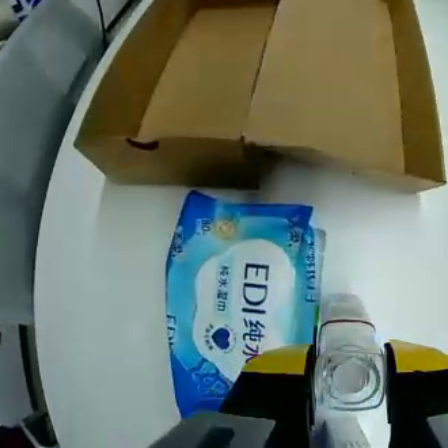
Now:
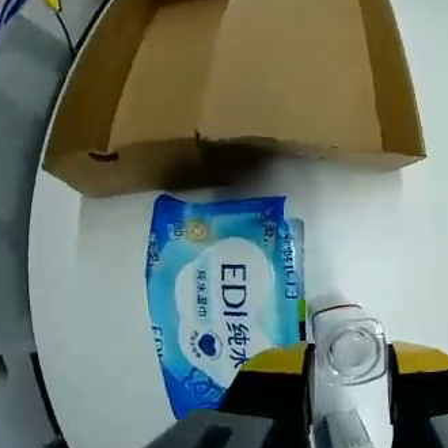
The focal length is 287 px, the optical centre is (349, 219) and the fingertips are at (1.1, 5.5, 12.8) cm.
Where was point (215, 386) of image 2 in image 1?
[221, 379]
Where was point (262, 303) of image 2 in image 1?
[281, 303]
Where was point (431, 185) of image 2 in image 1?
[446, 209]
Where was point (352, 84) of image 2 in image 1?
[383, 109]
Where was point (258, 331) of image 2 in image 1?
[274, 330]
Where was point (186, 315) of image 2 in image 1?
[204, 308]
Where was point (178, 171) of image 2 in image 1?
[209, 169]
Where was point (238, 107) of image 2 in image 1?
[282, 118]
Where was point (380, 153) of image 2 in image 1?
[403, 175]
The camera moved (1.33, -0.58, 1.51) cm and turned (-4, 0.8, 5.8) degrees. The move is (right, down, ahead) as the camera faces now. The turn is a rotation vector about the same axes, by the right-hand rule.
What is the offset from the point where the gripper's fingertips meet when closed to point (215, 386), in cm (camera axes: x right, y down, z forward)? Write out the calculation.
Match in image 1: (221, 379)
Lens distortion: too large to triangulate
Estimated depth ≈ 16.3 cm
Right of the camera ≈ -9.6 cm
Down from the camera ≈ 12.0 cm
Offset = (right, down, depth) − fingertips = (-9.6, 12.0, 16.3) − (1.1, 5.5, 12.8) = (-10.7, 6.5, 3.5) cm
Would the fingertips close on that exact spot? no
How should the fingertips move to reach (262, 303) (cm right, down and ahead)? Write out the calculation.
Match in image 1: (281, 303)
Lens distortion: too large to triangulate
Estimated depth ≈ 18.1 cm
Right of the camera ≈ -5.9 cm
Down from the camera ≈ 5.7 cm
Offset = (right, down, depth) − fingertips = (-5.9, 5.7, 18.1) − (1.1, 5.5, 12.8) = (-7.0, 0.2, 5.3) cm
Would the fingertips close on that exact spot? no
